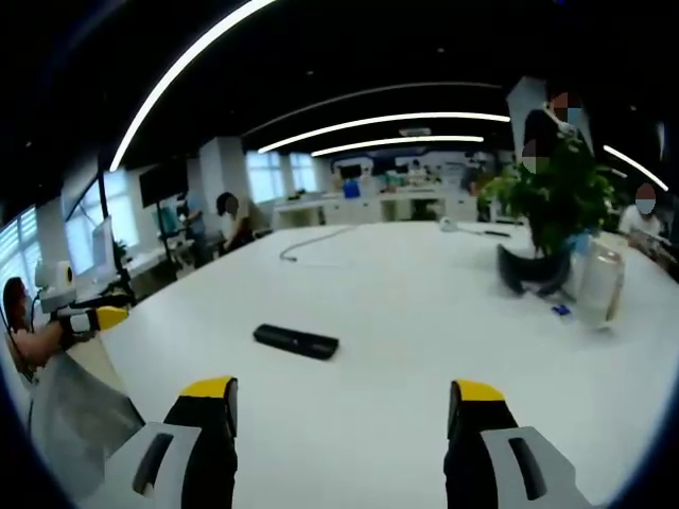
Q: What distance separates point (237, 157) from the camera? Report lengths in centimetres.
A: Depth: 341.6 centimetres.
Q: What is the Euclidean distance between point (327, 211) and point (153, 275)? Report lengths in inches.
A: Around 88.8 inches, point to point.
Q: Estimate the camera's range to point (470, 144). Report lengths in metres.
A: Its depth is about 4.142 metres.
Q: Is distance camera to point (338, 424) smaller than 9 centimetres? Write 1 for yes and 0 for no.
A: 0
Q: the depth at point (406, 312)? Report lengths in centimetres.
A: Approximately 37.0 centimetres.
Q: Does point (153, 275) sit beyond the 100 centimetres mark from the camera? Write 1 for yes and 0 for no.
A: 1
